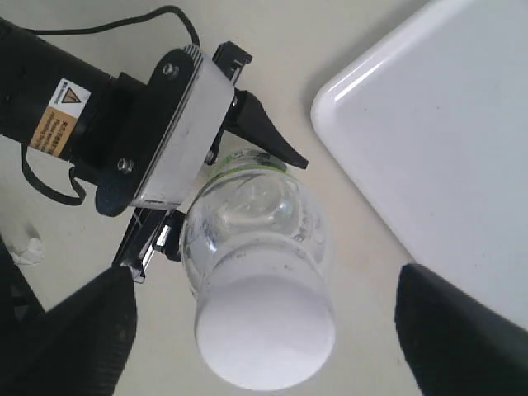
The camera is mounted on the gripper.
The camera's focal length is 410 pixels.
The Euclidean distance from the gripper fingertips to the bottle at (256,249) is 1.4 centimetres.
